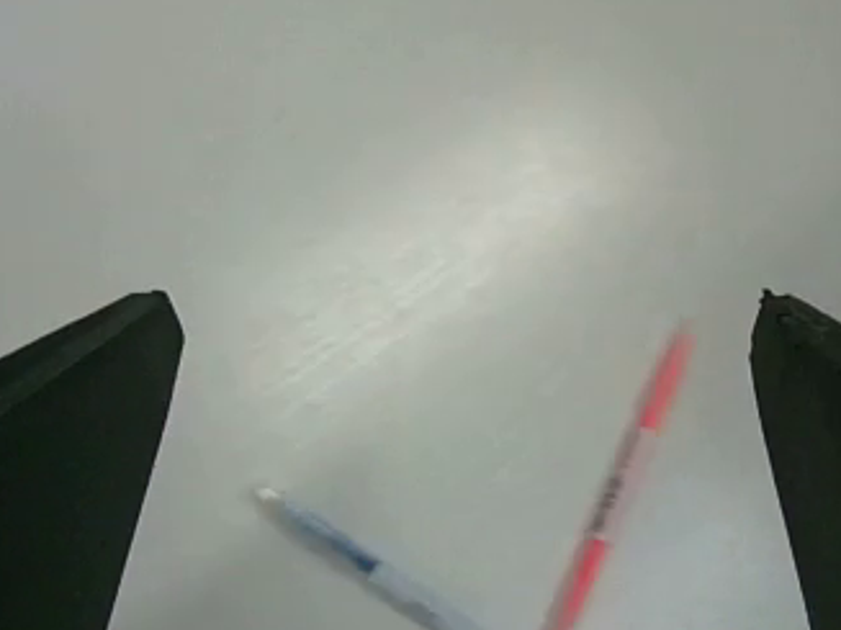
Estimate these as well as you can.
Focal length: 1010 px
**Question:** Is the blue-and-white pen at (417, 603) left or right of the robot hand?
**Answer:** left

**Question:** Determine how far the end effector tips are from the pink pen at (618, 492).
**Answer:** 11.4 inches

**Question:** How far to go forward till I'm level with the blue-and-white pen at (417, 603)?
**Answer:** 1.7 inches

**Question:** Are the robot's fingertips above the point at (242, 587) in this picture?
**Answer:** yes

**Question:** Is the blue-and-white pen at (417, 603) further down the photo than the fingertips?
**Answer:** yes

